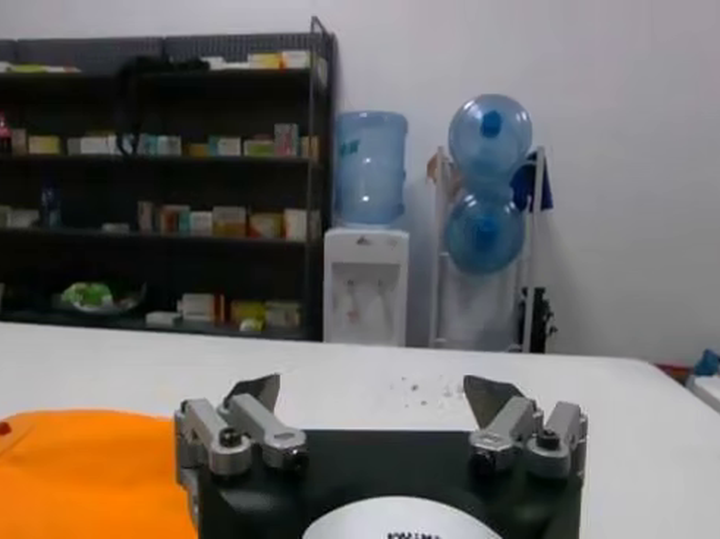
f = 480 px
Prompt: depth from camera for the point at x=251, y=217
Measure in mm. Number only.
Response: 2032

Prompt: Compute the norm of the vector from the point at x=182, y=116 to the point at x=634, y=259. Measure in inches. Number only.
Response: 77.4

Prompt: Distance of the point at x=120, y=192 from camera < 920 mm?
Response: nope

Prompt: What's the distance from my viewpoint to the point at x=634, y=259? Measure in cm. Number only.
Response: 194.4

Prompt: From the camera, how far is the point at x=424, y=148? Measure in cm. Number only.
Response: 197.6

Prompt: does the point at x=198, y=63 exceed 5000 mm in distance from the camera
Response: nope

